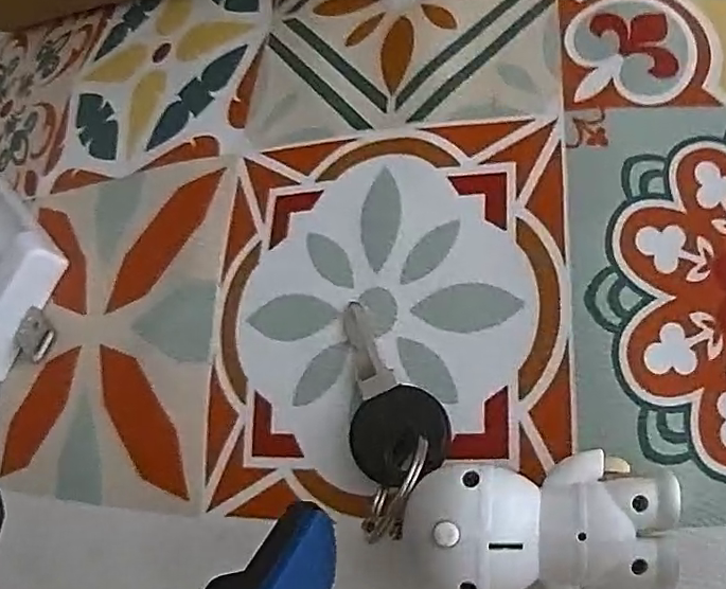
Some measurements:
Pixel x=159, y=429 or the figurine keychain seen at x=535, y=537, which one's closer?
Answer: Going with the figurine keychain seen at x=535, y=537.
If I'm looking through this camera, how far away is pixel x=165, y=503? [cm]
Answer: Looks like 16.2 cm.
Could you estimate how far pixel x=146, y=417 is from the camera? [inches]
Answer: Approximately 6.8 in.
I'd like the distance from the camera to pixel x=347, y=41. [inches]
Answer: The camera is 7.4 in from pixel x=347, y=41.
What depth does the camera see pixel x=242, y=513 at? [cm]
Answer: Approximately 15.3 cm.
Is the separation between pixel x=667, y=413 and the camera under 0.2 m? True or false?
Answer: true
